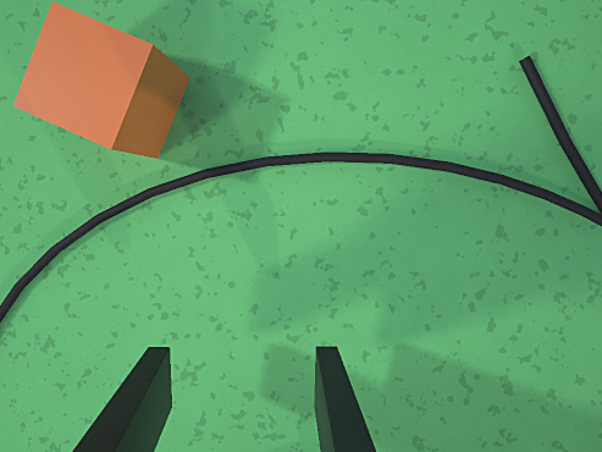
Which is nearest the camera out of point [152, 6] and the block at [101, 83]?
block at [101, 83]

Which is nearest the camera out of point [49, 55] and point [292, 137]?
point [49, 55]

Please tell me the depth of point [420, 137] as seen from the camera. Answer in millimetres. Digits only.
132

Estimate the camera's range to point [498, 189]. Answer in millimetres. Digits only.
132

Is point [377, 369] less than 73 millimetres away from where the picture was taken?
No

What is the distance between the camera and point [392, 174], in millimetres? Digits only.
133

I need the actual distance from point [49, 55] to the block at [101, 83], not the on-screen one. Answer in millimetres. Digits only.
17

